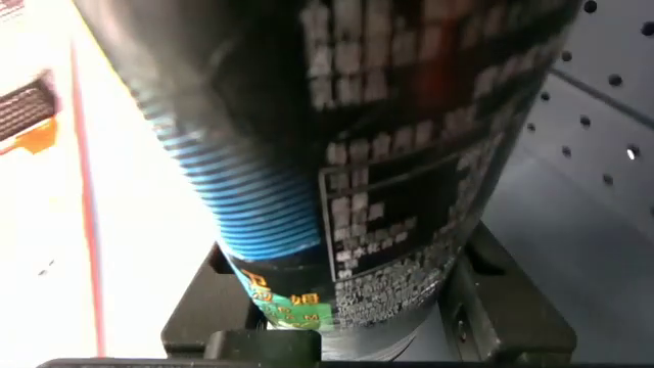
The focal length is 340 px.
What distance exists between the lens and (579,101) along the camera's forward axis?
0.539 ft

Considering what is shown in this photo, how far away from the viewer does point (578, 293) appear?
181mm

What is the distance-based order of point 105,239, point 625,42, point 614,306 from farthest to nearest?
point 105,239
point 614,306
point 625,42

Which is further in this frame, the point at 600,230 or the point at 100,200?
the point at 100,200

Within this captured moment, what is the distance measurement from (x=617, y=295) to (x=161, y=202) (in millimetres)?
300

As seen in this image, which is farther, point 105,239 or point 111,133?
point 111,133

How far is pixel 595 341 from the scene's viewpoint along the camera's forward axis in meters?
0.17

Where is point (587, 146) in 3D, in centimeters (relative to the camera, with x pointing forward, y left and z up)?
(17.1, -13.3, 1.8)

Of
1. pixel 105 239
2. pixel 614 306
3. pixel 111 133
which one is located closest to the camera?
pixel 614 306

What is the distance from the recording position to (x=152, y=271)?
233 mm

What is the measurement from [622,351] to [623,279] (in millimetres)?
37

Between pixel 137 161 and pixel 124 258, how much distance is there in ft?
0.31

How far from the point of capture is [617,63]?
141 mm

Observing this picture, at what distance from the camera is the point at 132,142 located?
312mm

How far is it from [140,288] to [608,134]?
28.4 cm

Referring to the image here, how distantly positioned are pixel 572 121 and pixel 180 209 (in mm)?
259

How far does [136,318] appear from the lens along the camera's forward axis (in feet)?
0.71

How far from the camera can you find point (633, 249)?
17.3 centimetres

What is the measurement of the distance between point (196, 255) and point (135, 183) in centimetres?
9.8

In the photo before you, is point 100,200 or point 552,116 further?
point 100,200

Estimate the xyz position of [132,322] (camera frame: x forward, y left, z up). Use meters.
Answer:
(0.214, 0.123, -0.090)

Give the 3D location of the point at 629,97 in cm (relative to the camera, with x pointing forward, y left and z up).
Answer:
(14.4, -12.9, 3.6)

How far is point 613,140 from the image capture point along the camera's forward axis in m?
0.16
